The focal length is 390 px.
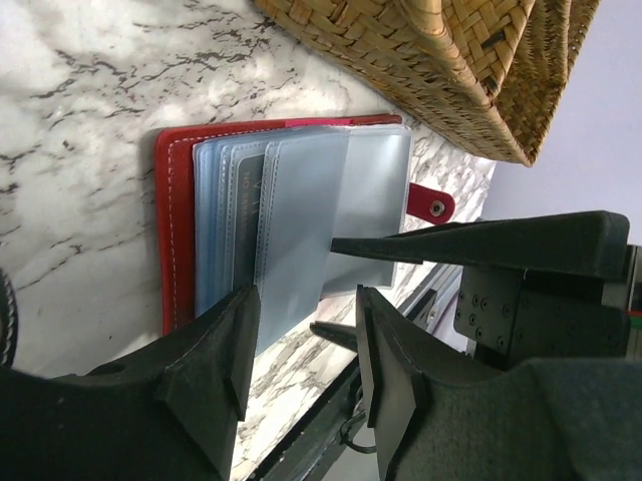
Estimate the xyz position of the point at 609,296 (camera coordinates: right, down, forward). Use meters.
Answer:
(0.100, 0.018, 0.137)

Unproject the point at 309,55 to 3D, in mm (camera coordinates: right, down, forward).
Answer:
(-6, -75, 154)

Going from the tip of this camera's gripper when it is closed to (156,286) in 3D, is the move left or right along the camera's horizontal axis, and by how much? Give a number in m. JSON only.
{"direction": "left", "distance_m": 0.051}

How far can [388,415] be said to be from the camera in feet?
0.291

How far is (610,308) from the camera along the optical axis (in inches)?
5.15

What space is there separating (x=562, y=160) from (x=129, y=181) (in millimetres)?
588

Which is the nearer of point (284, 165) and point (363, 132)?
point (284, 165)

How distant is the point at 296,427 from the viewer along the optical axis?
31.1 centimetres

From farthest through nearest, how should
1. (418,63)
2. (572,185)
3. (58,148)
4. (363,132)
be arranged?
1. (572,185)
2. (363,132)
3. (418,63)
4. (58,148)

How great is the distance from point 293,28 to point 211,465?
4.96 inches

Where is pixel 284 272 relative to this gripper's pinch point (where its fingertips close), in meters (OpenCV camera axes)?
(-0.010, -0.007, 0.020)

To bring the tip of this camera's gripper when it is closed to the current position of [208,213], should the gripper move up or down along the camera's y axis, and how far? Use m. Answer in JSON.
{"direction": "up", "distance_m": 0.029}

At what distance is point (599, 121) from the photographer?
50.0 centimetres

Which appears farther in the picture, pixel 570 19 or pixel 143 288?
pixel 570 19

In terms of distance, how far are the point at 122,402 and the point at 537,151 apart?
1.332 feet

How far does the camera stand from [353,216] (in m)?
0.206

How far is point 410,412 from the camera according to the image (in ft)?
0.217

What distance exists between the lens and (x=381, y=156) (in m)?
0.204

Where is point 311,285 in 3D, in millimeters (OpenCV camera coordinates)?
(-6, 20, 196)

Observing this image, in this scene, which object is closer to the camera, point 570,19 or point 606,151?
point 570,19

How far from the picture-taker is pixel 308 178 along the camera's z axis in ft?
0.518

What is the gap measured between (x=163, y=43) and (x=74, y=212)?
0.051 meters

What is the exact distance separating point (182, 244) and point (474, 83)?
0.372 ft

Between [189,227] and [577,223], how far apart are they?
13.0 centimetres

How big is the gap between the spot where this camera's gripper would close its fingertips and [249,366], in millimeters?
33

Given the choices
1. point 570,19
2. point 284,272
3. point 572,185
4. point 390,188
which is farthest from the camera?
point 572,185

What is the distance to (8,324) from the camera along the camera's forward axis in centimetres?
9.8
